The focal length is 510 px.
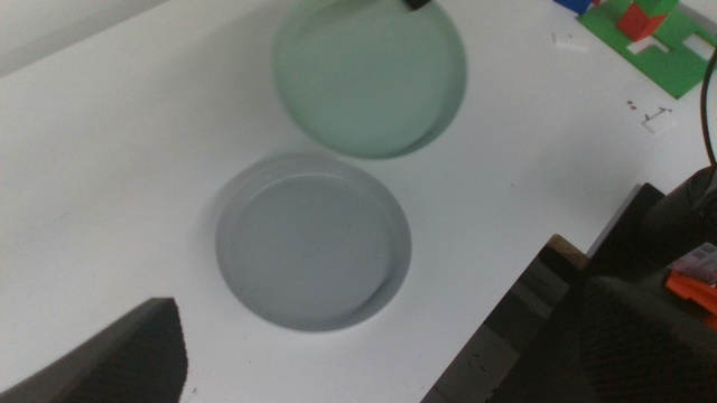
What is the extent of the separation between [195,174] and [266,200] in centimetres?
7.9

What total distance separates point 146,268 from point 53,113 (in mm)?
207

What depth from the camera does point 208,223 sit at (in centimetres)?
49.6

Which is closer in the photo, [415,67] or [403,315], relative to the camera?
[403,315]

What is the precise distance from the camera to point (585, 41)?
2.438 feet

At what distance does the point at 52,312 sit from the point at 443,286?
0.348 metres

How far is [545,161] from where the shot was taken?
0.611 metres

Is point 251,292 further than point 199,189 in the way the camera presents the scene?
No

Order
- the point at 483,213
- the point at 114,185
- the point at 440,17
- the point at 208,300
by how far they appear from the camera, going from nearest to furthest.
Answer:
the point at 208,300, the point at 114,185, the point at 483,213, the point at 440,17

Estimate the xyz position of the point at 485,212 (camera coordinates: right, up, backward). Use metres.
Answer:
(0.140, -0.011, -0.558)

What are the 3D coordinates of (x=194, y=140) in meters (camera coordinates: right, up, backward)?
(-0.175, 0.066, -0.544)

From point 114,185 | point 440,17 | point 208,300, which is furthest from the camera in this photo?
point 440,17

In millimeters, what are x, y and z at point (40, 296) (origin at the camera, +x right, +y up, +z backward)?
(-268, -80, -430)

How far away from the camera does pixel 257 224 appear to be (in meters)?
0.499

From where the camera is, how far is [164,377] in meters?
0.110

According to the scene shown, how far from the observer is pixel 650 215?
54.5cm

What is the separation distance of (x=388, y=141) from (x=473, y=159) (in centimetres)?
10.9

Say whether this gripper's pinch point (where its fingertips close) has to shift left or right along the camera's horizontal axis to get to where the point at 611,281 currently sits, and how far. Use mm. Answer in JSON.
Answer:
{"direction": "right", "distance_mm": 51}

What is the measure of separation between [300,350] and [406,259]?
0.133 meters

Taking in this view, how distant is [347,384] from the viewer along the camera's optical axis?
43.9cm

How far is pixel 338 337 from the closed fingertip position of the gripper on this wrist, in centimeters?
35.1

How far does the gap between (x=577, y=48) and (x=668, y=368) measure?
73.7 cm

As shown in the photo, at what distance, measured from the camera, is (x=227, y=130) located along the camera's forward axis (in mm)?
558

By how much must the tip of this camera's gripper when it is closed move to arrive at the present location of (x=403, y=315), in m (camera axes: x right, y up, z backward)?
(0.039, -0.076, -0.361)

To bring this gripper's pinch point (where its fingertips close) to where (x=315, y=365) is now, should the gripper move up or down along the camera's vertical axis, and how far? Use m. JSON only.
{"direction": "down", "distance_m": 0.111}

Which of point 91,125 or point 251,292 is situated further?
point 91,125

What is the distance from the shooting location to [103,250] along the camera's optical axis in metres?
0.464
